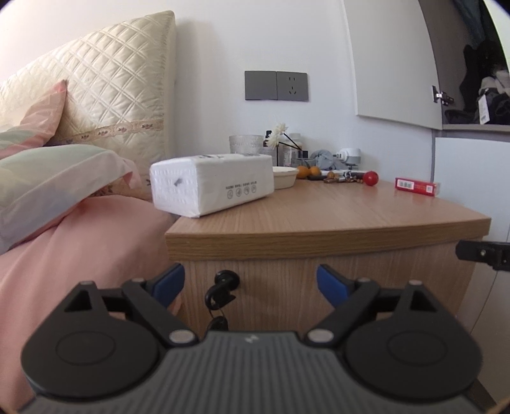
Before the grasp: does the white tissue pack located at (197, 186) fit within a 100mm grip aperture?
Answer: Yes.
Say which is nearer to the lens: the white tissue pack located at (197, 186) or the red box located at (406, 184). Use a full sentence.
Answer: The white tissue pack located at (197, 186) and the red box located at (406, 184) differ in depth, and the closer of them is the white tissue pack.
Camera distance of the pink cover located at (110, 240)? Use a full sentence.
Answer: Relative to the camera, the pink cover located at (110, 240) sits at a depth of 264mm.
